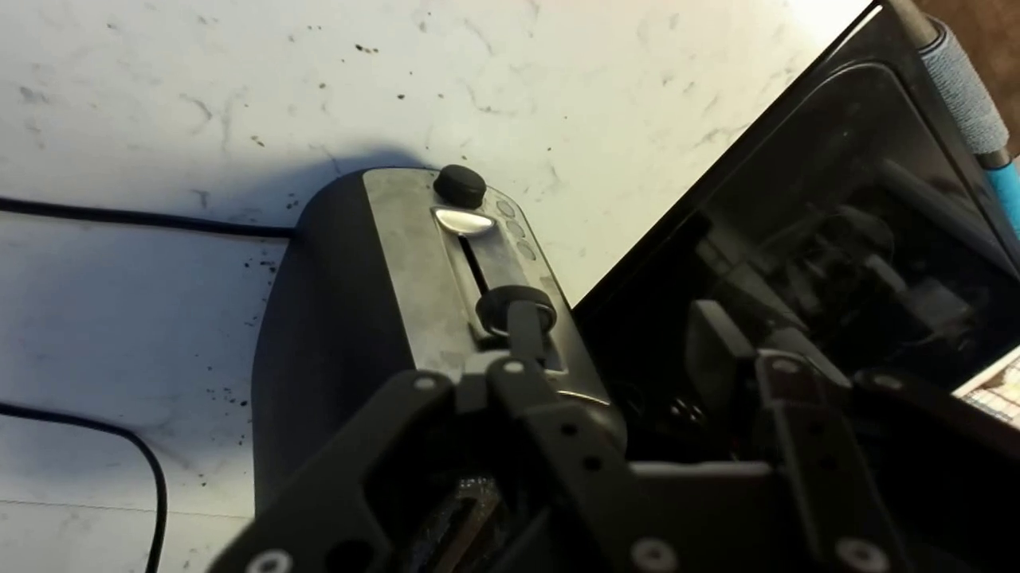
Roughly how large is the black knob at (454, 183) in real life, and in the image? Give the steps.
Real size ≈ 2.7 cm
Edge pixels: (439, 175), (482, 199)
Apparent size = √((482 − 439)² + (199 − 175)²) = 49 px
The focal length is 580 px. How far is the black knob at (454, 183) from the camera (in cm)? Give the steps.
Distance from the camera = focal length × real size ÷ apparent size = 580 × 2.7 ÷ 49 = 32.0 cm
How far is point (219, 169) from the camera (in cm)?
32.0
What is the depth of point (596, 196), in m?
0.42
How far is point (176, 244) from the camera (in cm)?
34.3
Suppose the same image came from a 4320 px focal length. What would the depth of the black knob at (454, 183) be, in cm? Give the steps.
Distance from the camera = focal length × real size ÷ apparent size = 4320 × 2.7 ÷ 49 = 238.0 cm
